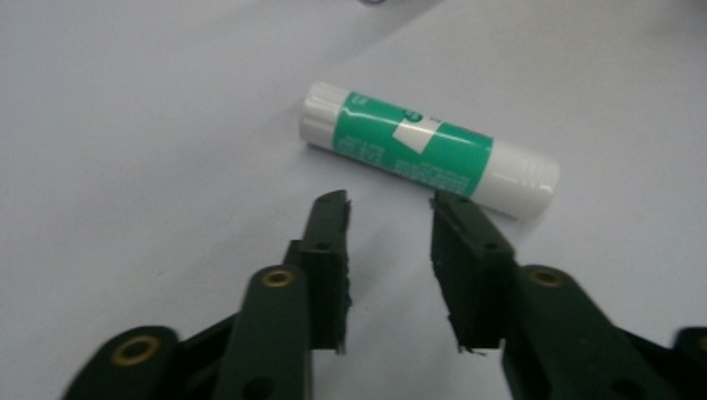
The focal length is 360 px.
> Looking at the glue stick, how wide is it?
Roughly 2.5 cm
> Compute the depth of the glue stick in camera coordinates.
Roughly 13.3 cm
> What is the true length of the glue stick, not its size in pixels?
Roughly 9.8 cm
